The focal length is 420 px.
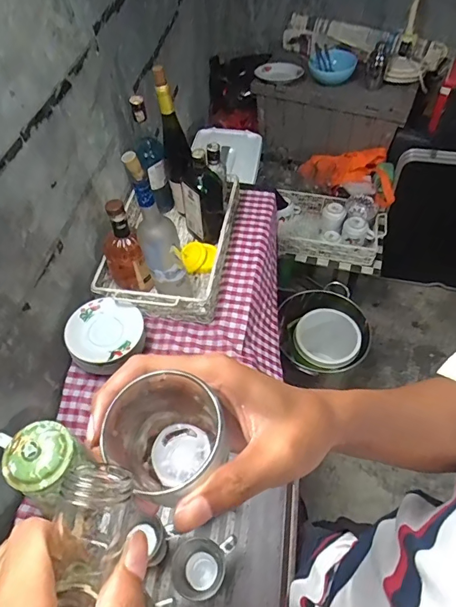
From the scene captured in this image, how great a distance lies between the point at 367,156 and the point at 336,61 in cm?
36.6

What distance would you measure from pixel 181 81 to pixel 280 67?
403 mm

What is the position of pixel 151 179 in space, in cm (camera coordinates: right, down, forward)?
(-18.8, -30.7, 104.4)

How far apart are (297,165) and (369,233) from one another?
44.3 cm

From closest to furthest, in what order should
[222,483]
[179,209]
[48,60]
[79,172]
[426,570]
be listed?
[222,483]
[426,570]
[48,60]
[79,172]
[179,209]

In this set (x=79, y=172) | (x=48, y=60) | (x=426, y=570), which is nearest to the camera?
(x=426, y=570)

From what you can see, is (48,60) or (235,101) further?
(235,101)

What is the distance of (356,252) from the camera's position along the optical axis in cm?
146.8

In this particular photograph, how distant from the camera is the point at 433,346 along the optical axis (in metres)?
1.778

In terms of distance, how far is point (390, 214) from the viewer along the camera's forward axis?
5.326 ft

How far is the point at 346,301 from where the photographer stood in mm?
1576

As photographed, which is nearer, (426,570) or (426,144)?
(426,570)

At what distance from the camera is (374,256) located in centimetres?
147.6

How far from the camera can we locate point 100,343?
0.821 meters

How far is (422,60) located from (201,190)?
1.218m

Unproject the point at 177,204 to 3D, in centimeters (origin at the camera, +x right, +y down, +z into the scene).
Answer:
(-12.8, -25.2, 107.6)

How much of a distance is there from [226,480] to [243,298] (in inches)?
30.44

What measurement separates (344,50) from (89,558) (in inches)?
71.74

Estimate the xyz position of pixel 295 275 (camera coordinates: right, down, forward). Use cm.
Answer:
(28.7, -11.8, 180.1)

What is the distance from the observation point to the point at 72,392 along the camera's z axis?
847 millimetres

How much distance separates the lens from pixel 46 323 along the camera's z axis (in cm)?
78.5

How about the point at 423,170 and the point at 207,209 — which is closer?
the point at 207,209

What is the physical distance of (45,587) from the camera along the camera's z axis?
0.141 meters
